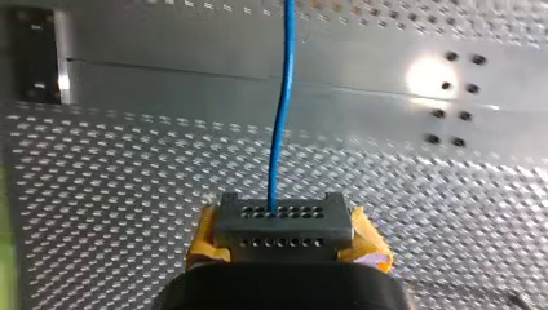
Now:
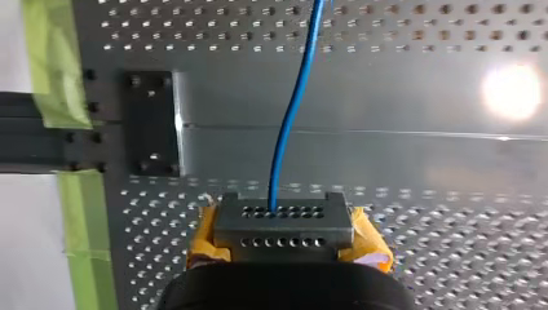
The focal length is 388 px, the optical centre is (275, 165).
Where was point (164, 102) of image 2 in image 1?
[47, 37]
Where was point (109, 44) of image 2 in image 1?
out of view
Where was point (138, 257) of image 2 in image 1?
[26, 176]
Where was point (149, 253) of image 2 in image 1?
[37, 173]
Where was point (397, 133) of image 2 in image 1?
[245, 78]
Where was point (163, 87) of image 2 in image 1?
[45, 23]
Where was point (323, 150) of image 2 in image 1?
[187, 88]
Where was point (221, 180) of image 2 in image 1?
[102, 110]
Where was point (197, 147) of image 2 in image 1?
[78, 79]
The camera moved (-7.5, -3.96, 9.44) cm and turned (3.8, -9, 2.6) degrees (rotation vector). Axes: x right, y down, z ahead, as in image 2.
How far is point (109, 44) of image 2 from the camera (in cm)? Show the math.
Same point in image 1: out of view, so can't triangulate
Estimated depth ≈ 35.6 cm
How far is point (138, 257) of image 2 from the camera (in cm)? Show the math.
Same point in image 1: (26, 176)
Lens distortion: small
Corrected for the turn = (26, 176) rotated by (-3.8, 9, -2.6) degrees = (105, 209)
Disparity in y = 209 - 257 = -48 px
Pixels from centre = 209 - 165 = 44 px
Depth = (focal length × move down - pixels from centre × move ahead) / disparity = (388 × (-3.96) - 44 × 9.44) / (-48) = (-1536.48 - 415.36) / (-48) = -1951.84 / (-48) = 40.7 cm
